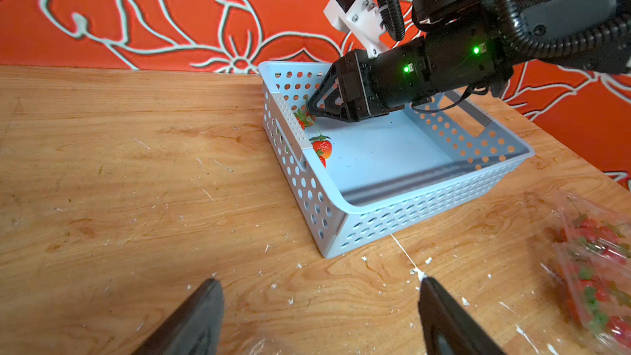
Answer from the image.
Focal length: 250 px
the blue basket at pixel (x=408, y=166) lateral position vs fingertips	12.3 centimeters right.
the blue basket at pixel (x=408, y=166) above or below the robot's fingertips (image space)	Above.
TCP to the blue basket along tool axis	24.2 centimeters.
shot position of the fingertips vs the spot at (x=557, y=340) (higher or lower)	Higher.
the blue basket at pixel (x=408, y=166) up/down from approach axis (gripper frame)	9.7 centimeters down.
